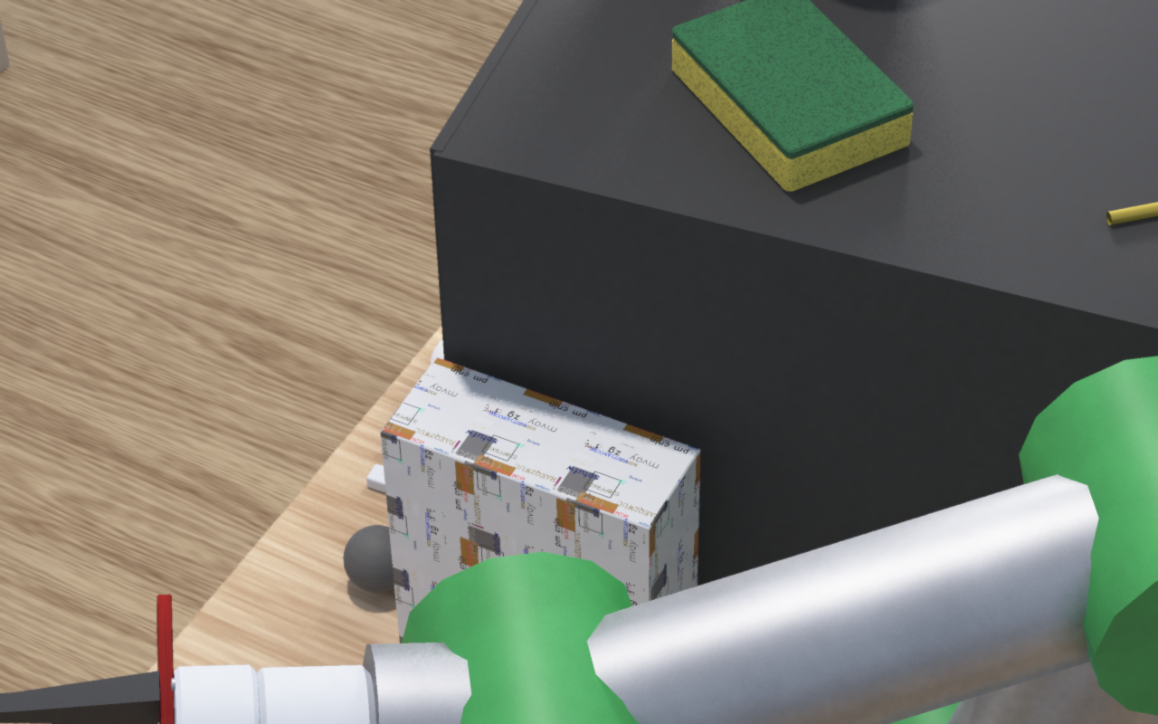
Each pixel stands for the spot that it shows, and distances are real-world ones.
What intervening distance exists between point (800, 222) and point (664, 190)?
0.070m

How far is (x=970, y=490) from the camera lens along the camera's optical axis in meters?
1.444

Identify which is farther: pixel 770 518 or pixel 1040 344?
pixel 770 518

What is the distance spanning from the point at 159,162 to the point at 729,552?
1796 mm

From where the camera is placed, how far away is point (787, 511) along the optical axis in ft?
4.942

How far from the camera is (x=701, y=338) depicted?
4.723ft

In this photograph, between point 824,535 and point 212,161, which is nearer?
point 824,535

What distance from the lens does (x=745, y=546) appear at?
1538 mm

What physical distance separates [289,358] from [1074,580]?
6.354 ft

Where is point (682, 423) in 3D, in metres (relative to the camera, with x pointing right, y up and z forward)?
(0.055, -0.033, 1.489)

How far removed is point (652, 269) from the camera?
4.655 feet

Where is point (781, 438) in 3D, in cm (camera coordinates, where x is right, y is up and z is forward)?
(10.5, -4.0, 146.9)

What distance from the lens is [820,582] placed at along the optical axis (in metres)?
1.137

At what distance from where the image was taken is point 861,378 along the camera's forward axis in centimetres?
141.8

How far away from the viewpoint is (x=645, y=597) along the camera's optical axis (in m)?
1.463

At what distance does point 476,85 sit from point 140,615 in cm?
139.2

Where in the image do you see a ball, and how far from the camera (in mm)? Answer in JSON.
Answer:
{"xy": [370, 559], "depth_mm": 1634}

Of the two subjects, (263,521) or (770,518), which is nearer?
(770,518)
